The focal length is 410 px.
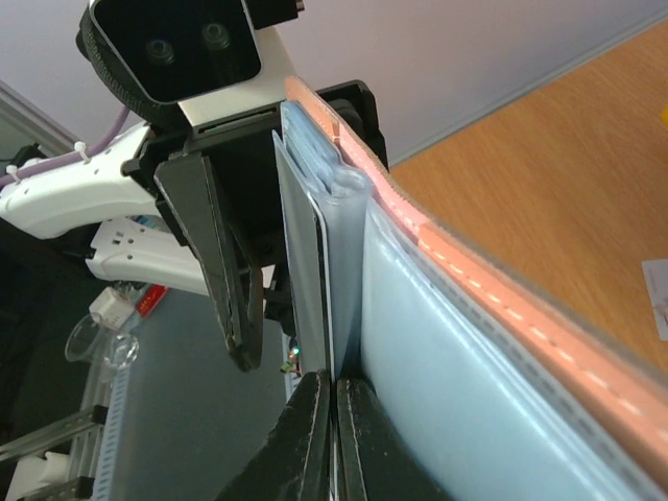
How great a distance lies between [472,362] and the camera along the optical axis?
6.2 cm

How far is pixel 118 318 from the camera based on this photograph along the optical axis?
2.677ft

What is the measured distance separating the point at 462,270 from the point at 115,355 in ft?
2.76

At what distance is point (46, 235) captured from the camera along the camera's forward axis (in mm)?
380

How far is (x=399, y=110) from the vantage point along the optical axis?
2.252 feet

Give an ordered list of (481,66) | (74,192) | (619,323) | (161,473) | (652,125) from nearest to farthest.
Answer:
(74,192) < (619,323) < (652,125) < (161,473) < (481,66)

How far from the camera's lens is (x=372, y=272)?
0.08m

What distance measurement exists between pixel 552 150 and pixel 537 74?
0.20 meters

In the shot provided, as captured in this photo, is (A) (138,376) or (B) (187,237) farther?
(A) (138,376)

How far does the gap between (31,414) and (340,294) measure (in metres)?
2.95

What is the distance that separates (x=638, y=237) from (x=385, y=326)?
1.551ft

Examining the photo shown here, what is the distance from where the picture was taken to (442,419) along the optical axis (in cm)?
7.0

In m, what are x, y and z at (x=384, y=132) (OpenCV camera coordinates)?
(0.094, -0.202, 0.717)

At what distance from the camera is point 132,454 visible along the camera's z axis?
0.64 metres

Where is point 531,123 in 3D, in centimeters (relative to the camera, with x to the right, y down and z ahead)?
(28.7, -17.7, 58.3)

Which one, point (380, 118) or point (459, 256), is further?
point (380, 118)

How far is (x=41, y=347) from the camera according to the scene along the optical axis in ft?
8.78
